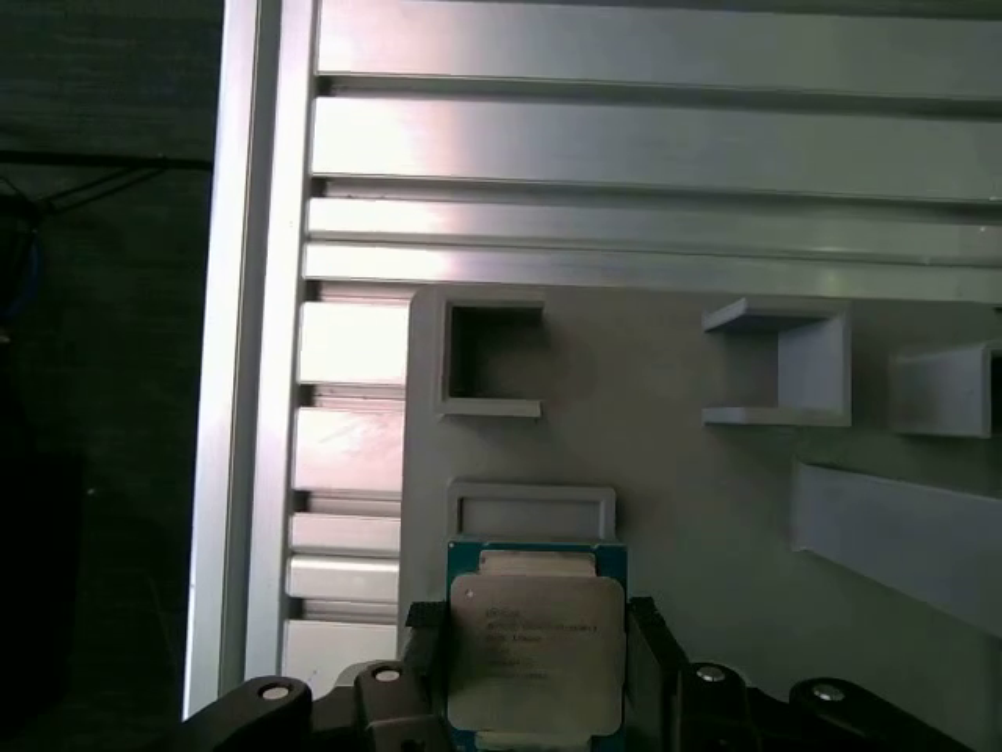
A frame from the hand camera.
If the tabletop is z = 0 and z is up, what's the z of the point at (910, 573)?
Its height is 6.5 cm.

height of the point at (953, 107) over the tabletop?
It's 0.0 cm up.

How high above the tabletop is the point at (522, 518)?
It's 1.6 cm up.

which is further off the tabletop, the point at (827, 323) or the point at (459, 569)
It's the point at (459, 569).

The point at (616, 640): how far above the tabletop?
Its height is 7.9 cm.

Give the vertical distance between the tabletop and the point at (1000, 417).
Its height is 1.9 cm.

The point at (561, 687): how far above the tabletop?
Its height is 7.9 cm.

